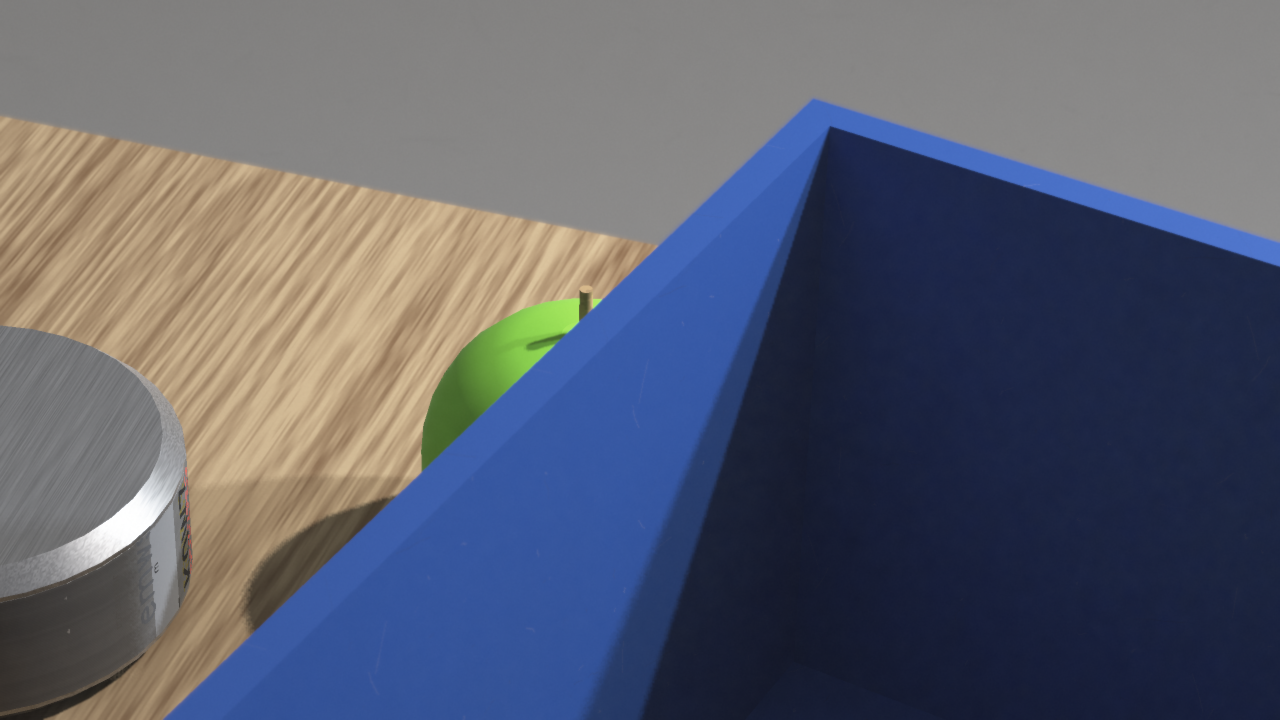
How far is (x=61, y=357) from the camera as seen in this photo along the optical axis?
66.7 cm

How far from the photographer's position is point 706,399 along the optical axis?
570 millimetres

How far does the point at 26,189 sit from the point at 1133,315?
305 millimetres

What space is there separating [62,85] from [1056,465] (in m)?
1.660

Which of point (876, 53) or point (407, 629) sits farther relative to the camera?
point (876, 53)

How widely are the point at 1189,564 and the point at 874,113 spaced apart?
1.605 meters

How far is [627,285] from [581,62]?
1.693 m

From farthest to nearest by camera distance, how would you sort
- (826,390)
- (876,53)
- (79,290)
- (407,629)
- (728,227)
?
(876,53)
(79,290)
(826,390)
(728,227)
(407,629)

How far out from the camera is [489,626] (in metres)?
0.522

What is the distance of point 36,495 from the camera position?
632 millimetres

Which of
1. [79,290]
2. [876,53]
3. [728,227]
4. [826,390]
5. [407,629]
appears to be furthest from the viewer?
[876,53]

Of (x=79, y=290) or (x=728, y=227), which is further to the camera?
(x=79, y=290)

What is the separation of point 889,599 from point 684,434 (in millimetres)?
79

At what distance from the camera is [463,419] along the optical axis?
0.637m

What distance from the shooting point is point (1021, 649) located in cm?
61.8

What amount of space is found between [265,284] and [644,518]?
0.210 metres

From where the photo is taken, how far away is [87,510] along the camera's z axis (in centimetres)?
62.8

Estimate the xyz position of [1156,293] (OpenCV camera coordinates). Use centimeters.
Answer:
(8.4, -1.1, 56.5)

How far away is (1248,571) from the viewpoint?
1.915ft

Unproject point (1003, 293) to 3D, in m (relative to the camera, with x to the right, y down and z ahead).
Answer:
(0.061, -0.011, 0.580)

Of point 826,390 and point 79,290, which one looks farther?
point 79,290

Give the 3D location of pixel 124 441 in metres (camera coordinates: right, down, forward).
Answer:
(-0.096, 0.015, 0.646)

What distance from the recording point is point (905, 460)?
0.610 metres
